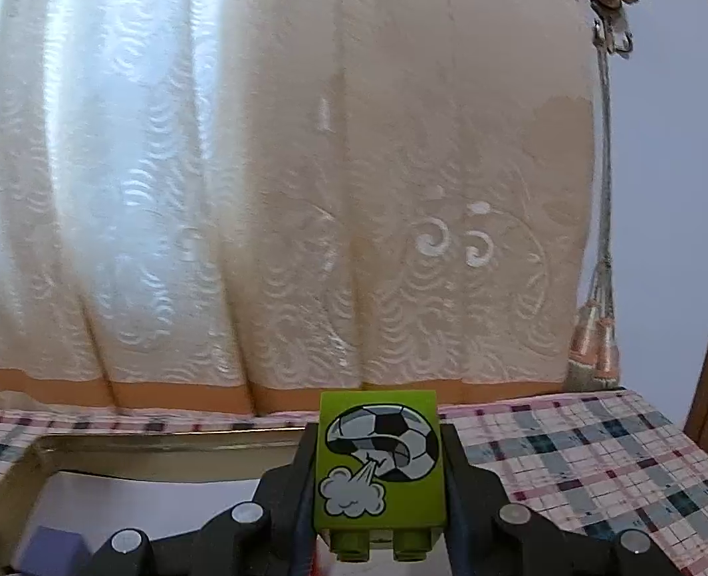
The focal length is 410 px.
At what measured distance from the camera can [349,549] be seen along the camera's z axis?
8.5cm

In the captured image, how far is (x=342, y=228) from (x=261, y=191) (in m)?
0.069

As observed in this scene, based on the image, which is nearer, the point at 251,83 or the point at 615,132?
the point at 251,83

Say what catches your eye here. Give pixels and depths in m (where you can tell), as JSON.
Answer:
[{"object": "football", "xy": [381, 459], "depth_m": 0.092}, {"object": "gold tin tray", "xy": [14, 470]}, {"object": "purple cube", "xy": [54, 557]}]

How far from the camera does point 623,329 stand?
40.9 centimetres

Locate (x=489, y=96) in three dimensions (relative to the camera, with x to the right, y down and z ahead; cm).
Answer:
(9.9, -14.6, 27.2)

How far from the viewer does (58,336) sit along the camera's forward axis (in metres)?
0.314

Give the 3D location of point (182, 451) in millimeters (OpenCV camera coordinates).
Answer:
(-117, 106, 241)

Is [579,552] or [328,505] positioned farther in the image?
[328,505]

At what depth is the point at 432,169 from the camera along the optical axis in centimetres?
28.7

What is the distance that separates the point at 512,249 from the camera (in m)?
0.313

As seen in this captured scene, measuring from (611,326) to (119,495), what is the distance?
19.50 inches

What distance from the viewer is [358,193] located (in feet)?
0.969

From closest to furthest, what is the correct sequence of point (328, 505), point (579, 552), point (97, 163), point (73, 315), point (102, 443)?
point (579, 552)
point (328, 505)
point (102, 443)
point (97, 163)
point (73, 315)

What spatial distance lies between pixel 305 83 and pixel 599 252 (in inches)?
13.08

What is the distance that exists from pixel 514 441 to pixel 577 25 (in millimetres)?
355

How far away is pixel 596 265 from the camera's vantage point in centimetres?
38.2

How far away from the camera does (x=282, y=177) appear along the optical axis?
11.63 inches
